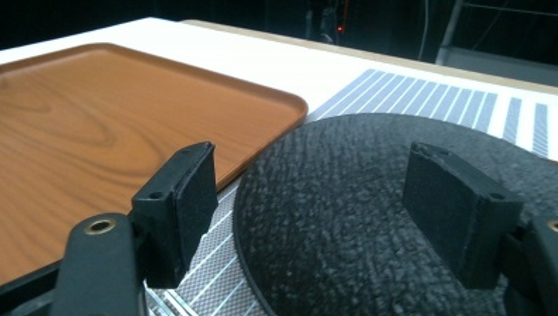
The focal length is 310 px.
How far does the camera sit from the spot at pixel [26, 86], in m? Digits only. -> 0.355
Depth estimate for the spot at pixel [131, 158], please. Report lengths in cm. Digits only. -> 24.0
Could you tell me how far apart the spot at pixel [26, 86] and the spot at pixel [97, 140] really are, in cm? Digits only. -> 18.0
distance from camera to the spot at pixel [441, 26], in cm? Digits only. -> 142.7
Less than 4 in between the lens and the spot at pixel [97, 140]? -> no
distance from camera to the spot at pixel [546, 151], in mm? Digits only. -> 243
